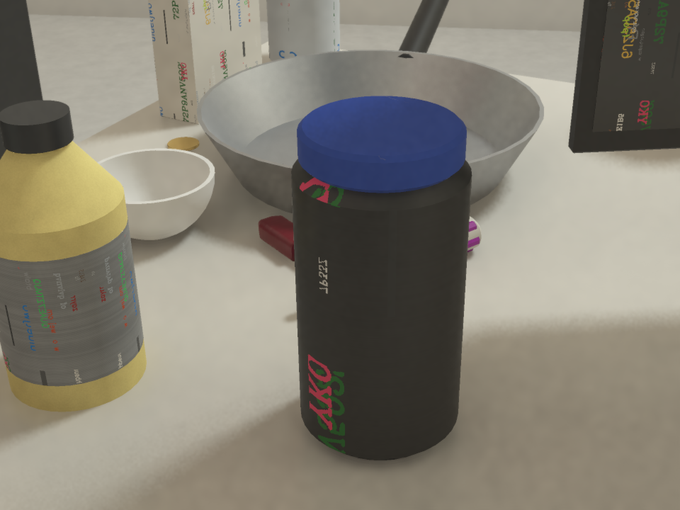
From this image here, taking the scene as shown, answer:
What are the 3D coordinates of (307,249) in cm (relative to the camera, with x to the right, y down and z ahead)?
(-1.3, -0.2, 39.2)

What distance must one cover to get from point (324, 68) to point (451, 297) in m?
0.42

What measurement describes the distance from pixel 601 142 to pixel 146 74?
3309 millimetres

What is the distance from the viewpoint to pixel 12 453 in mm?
440

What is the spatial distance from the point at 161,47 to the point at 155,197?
0.557 feet

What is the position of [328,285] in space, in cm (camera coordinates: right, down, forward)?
(-0.5, 1.2, 39.0)

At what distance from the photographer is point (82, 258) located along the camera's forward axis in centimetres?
43.2

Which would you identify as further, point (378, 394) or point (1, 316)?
point (1, 316)

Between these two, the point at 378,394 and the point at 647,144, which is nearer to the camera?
the point at 378,394

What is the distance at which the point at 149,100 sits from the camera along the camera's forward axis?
3.41 metres

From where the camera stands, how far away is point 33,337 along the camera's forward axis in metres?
0.45

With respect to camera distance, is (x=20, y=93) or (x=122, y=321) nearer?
(x=122, y=321)

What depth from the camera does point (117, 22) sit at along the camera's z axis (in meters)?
4.25

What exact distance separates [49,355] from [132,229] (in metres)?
0.15

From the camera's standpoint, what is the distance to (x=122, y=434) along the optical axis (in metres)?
0.45

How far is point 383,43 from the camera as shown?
394.2 centimetres

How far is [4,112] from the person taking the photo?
1.404ft
